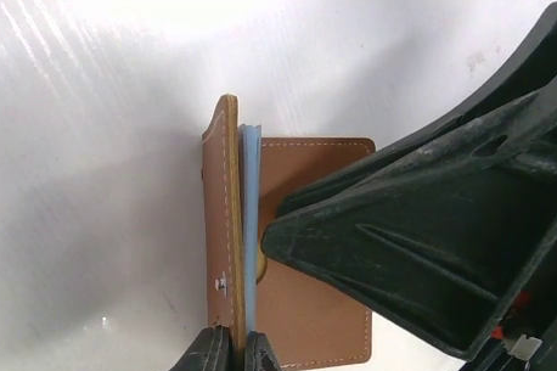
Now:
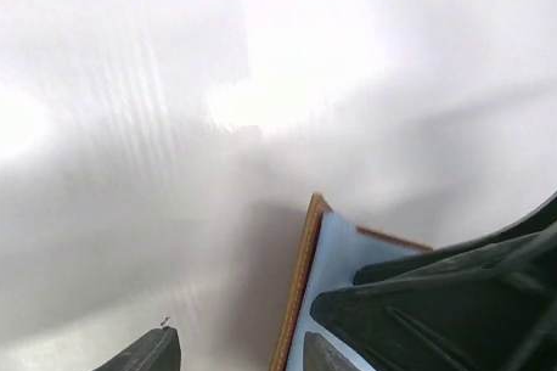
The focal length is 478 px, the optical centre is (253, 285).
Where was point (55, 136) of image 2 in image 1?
out of view
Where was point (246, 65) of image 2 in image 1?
out of view
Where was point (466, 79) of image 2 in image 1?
out of view
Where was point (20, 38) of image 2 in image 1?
out of view
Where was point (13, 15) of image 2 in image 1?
out of view
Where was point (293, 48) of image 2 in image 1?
out of view
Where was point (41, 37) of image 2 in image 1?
out of view
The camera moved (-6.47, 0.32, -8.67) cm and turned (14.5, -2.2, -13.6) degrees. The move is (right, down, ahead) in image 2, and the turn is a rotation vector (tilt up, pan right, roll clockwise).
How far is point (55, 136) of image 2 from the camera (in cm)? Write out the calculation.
Same point in image 1: out of view, so can't triangulate
Depth by eye ≈ 19.8 cm
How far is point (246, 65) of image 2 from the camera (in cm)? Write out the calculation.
Same point in image 1: out of view, so can't triangulate
Depth by eye ≈ 23.4 cm
